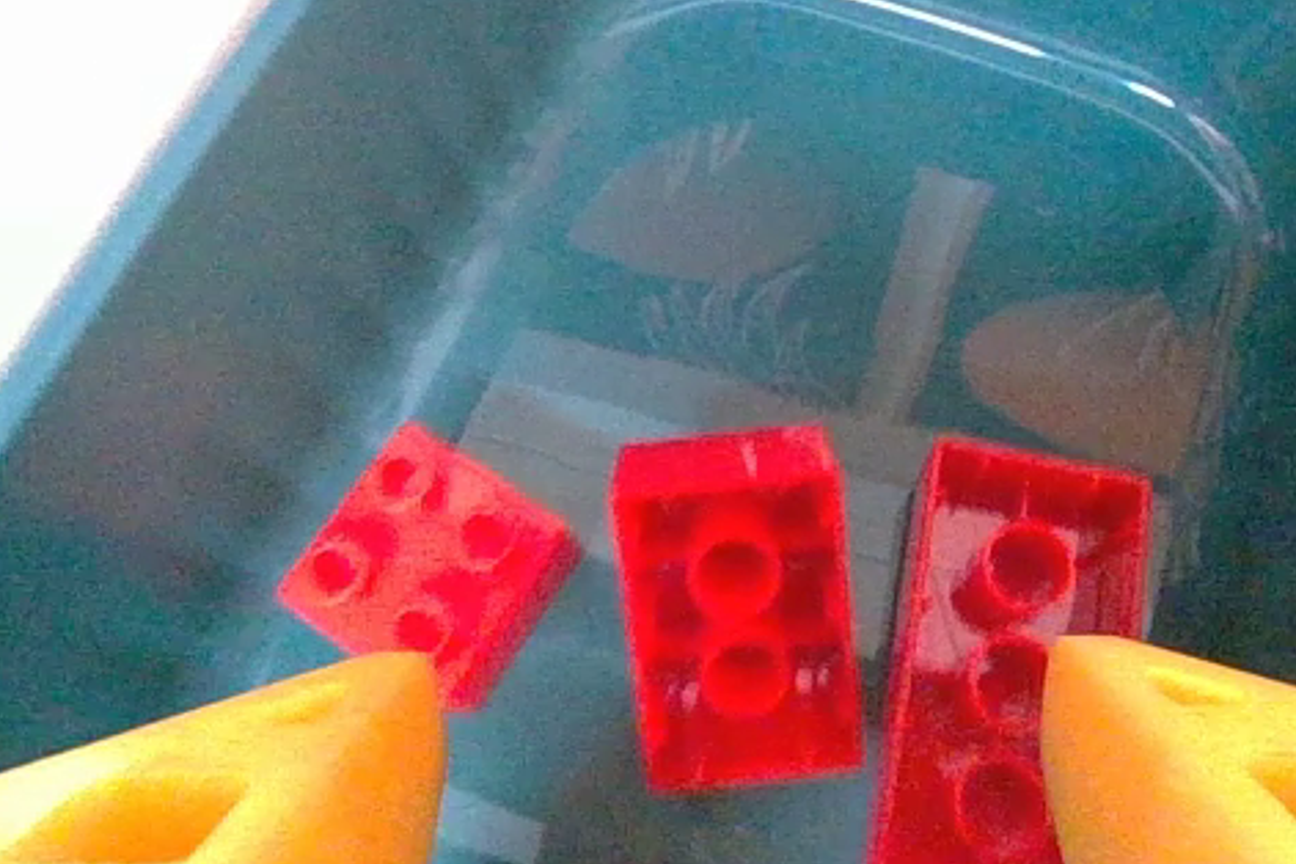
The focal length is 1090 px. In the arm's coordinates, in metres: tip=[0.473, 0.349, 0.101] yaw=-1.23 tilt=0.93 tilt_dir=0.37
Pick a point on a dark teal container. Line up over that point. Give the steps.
Dark teal container: at (898, 61)
Where the gripper would land: (753, 764)
Offset right in the picture ≈ 0.031 m
Offset up in the picture ≈ 0.127 m
Picture right, in the arm's axes = (cos(yaw), sin(yaw)) = (cos(-1.23), sin(-1.23)) = (0.334, -0.942)
Picture up, in the arm's axes = (-sin(yaw), cos(yaw)) = (0.942, 0.334)
Move = offset right × picture right + offset up × picture up = 0.031 × (0.334, -0.942) + 0.127 × (0.942, 0.334) = (0.130, 0.013) m
New position = tip + move = (0.473, 0.349) + (0.130, 0.013) = (0.603, 0.362) m
Length of the move = √(0.130² + 0.013²) = 0.131 m
Lined up before the move (within 0.02 m)? 0.131 ≥ 0.02, so no
